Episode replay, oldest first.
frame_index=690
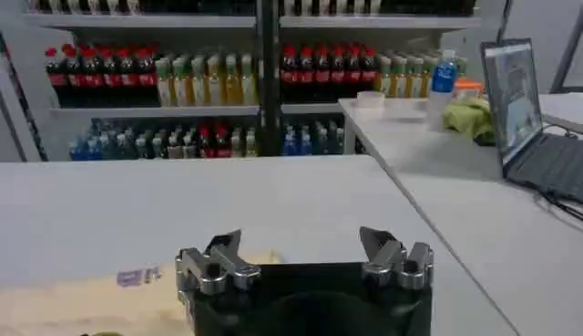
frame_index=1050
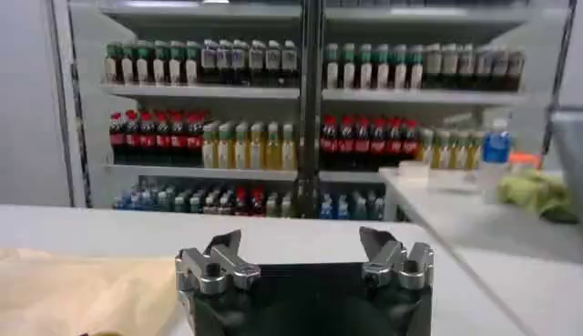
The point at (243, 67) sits 134.5cm from the camera.
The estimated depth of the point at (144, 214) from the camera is 61.7cm.
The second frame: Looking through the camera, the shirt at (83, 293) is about 34.9cm away.
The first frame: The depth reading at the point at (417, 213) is 46.7cm.
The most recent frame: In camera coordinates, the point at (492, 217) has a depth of 65.8cm.
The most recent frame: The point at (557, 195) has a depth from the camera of 70.8cm.
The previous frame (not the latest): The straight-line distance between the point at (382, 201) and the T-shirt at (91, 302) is 41.2cm.
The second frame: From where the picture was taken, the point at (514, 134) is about 136.0cm away.
